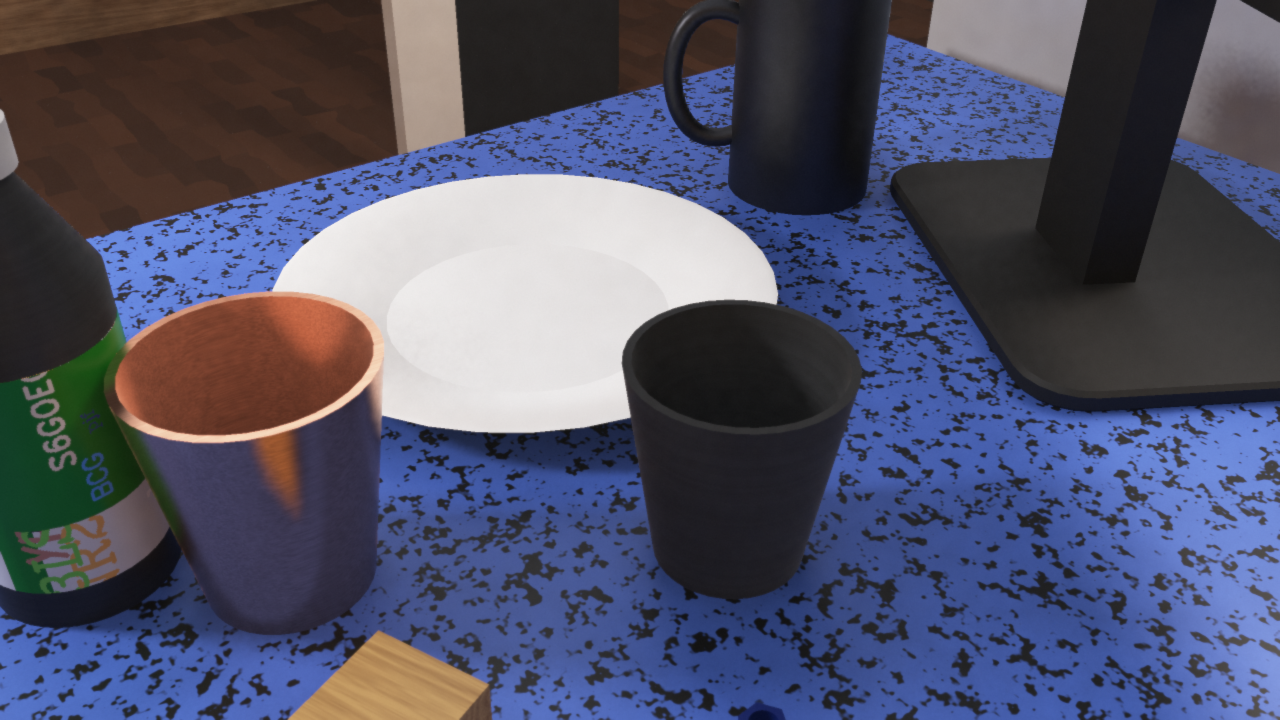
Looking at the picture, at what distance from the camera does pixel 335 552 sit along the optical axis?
13.72 inches

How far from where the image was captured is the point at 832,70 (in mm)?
559

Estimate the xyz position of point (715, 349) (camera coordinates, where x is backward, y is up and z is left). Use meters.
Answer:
(-0.388, 0.004, -0.025)

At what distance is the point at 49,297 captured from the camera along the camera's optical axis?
1.022ft

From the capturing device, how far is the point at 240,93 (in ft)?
8.464

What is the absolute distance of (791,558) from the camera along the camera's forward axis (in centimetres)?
37.3

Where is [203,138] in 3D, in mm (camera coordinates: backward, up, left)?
(-2374, 451, 890)

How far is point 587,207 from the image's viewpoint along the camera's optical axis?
0.577 meters

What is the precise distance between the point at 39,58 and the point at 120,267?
2.579 m

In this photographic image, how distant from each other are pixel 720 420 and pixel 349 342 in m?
0.127

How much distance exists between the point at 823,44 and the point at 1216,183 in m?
0.252

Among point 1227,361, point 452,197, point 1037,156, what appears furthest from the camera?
point 1037,156

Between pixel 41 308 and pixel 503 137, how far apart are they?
396 mm

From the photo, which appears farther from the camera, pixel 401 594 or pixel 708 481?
pixel 401 594

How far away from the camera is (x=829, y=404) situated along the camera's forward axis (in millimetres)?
370

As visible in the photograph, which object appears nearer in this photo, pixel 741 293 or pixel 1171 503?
pixel 1171 503

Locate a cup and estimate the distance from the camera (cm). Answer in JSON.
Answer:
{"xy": [272, 489], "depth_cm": 31.9}

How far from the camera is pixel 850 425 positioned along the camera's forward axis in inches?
17.85
